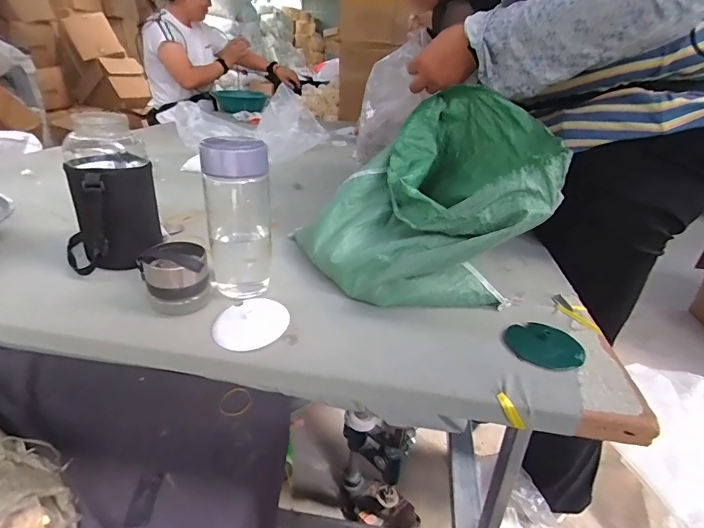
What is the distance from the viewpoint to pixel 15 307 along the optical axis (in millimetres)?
432

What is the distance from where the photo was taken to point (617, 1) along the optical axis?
1.356 feet

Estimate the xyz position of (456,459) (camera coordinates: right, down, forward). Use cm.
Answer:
(22.1, 41.3, 86.4)

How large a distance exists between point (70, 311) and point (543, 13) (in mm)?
625

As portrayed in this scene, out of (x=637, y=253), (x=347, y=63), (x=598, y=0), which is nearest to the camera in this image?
(x=598, y=0)

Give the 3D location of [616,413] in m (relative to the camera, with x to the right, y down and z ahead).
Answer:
(0.226, 0.128, 0.351)

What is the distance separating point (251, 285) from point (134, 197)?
0.182 metres

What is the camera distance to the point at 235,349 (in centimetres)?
39.4

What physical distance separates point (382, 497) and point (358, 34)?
1.551 metres

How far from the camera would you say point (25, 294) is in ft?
1.487

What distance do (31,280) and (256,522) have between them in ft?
1.256

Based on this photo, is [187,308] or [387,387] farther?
[187,308]

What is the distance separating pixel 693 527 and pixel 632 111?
890 mm

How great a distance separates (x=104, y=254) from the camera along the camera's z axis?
0.485 metres

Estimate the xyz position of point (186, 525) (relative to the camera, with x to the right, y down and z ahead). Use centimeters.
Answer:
(-16.8, 26.6, 41.7)

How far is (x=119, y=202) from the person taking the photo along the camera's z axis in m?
0.484

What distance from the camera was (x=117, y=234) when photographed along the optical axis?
48.6cm

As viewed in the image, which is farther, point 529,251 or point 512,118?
point 529,251

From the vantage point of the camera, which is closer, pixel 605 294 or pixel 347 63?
pixel 605 294

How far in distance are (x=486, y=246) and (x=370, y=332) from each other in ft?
0.475

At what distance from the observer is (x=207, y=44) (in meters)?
1.838

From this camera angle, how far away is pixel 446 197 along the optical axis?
541 mm

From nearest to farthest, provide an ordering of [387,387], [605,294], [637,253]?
[387,387] → [637,253] → [605,294]
